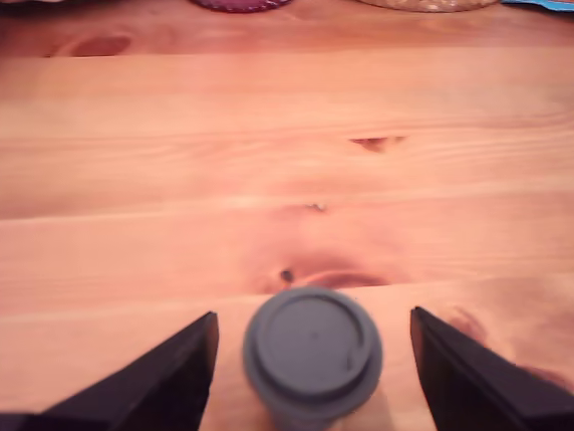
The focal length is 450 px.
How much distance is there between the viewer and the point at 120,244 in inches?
7.52

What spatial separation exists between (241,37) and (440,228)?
21.2 cm

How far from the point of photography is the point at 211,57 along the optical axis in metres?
0.31

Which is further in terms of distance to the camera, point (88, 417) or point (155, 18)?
point (155, 18)

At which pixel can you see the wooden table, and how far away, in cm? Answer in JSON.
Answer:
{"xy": [271, 158], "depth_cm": 23.2}

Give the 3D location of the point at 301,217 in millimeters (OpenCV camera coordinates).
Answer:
(7, 1, 203)

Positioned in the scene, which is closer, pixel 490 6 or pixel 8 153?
pixel 8 153

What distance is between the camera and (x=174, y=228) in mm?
198

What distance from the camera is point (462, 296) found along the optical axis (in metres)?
0.17

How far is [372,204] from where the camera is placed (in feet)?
0.69

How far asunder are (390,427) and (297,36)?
0.27 metres

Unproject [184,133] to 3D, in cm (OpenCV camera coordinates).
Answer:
(-5.5, -4.4, 24.6)

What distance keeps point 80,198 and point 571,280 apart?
21.2 cm

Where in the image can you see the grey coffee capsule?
(311, 358)

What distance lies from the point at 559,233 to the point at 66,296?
0.20 m

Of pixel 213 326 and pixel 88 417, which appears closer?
pixel 88 417

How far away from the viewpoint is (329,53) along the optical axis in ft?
1.03

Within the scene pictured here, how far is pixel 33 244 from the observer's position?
19.0 centimetres

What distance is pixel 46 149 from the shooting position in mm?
235
